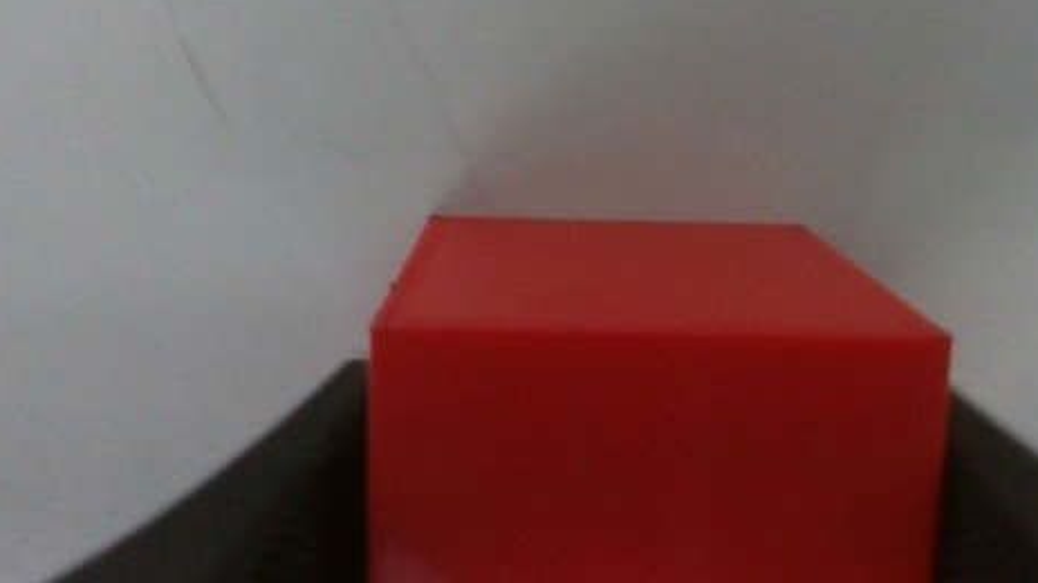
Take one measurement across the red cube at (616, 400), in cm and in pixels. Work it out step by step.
Real span ≈ 5.2 cm
Edge pixels: (371, 400), (947, 400)
Span in the image = 947 − 371 = 576 px
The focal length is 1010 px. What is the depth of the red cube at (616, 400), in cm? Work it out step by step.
Depth = focal length × real span / span in the image = 1010 × 5.2 / 576 = 9.1 cm
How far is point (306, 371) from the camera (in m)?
0.14
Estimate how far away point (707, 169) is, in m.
0.13
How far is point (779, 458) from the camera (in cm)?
9.0
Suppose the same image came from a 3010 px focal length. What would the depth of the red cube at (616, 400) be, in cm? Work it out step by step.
Depth = focal length × real span / span in the image = 3010 × 5.2 / 576 = 27.2 cm
